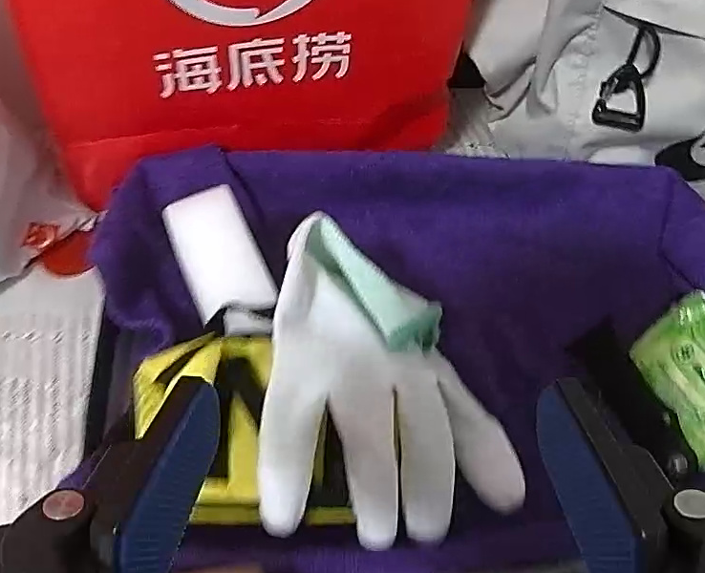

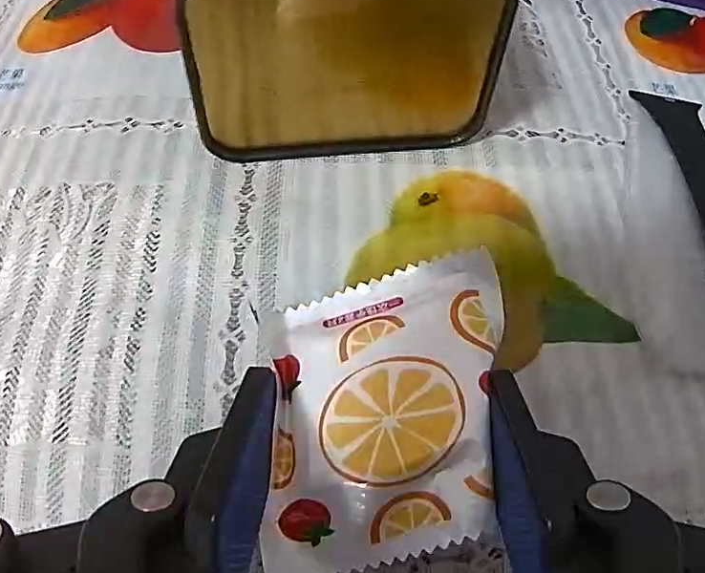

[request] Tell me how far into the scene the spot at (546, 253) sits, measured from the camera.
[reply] around 15.2 centimetres
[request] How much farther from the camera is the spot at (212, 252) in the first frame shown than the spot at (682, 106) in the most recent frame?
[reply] 5.0 centimetres
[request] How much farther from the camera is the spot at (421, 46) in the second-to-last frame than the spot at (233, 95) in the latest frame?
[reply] 14.1 centimetres
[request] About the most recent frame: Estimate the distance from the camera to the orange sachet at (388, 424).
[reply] around 11.0 centimetres
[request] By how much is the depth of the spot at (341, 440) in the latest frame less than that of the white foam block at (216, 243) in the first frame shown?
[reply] 12.5 centimetres
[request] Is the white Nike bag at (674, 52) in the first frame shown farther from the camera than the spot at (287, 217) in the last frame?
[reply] yes
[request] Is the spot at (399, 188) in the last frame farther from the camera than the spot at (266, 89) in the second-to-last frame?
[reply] no
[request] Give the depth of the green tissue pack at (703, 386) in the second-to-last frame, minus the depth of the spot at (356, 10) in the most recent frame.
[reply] 12.0 centimetres
